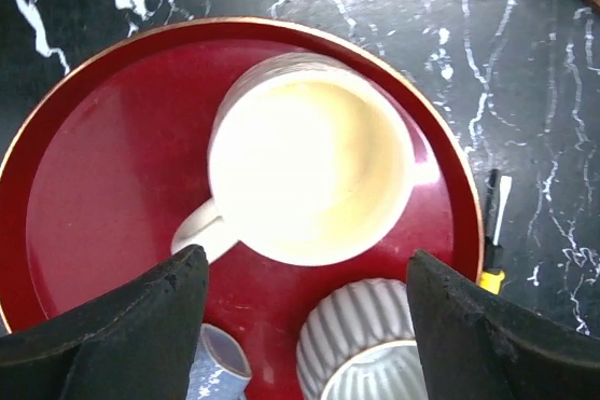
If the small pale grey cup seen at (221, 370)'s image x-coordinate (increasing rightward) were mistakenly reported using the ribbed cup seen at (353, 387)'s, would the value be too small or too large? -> too large
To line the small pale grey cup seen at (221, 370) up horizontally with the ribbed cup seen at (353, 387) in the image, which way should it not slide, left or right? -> left
